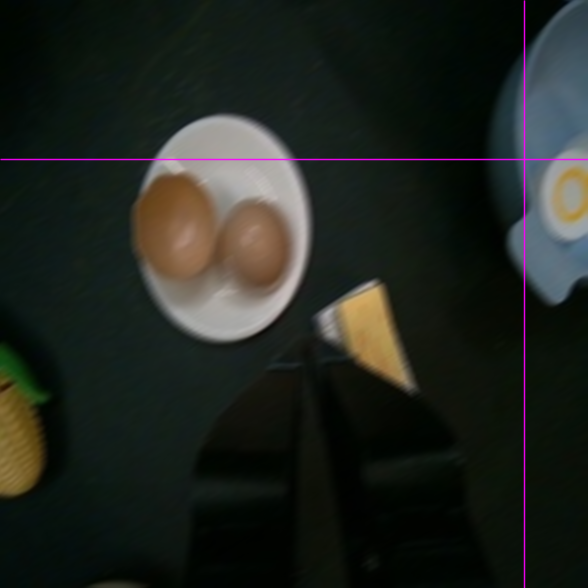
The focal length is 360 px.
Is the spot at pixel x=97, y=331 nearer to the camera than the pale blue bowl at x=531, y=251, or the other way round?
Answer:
the pale blue bowl at x=531, y=251
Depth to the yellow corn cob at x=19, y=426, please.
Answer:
168 millimeters
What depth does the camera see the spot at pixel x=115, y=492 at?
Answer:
192 millimeters
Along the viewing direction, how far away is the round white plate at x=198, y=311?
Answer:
193 millimeters
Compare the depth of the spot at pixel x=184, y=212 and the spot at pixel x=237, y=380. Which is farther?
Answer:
the spot at pixel x=237, y=380
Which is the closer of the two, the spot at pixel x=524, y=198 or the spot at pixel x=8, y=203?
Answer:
the spot at pixel x=524, y=198
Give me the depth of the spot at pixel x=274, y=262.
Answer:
180 millimeters
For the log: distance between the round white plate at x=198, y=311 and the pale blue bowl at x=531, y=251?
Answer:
162 millimeters
